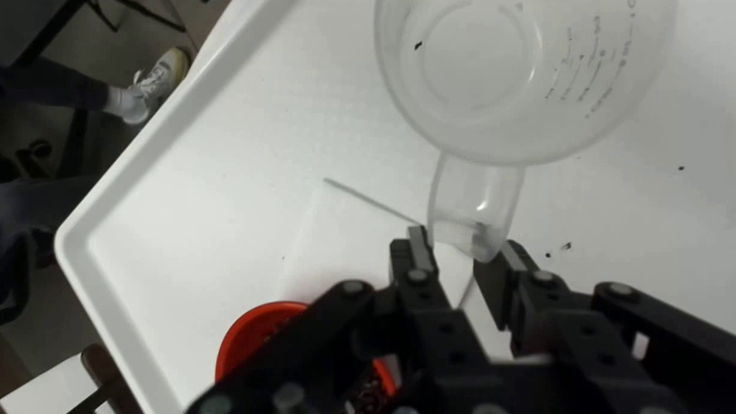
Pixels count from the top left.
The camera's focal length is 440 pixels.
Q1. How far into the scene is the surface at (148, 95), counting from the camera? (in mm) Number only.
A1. 1312

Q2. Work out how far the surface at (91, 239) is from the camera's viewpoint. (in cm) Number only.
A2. 50.4

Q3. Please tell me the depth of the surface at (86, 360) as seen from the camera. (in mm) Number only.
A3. 1028

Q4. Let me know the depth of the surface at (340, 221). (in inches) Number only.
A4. 14.7

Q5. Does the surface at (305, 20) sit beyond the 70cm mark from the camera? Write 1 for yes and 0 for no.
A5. 0

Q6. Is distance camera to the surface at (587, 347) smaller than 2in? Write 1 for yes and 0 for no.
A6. 0

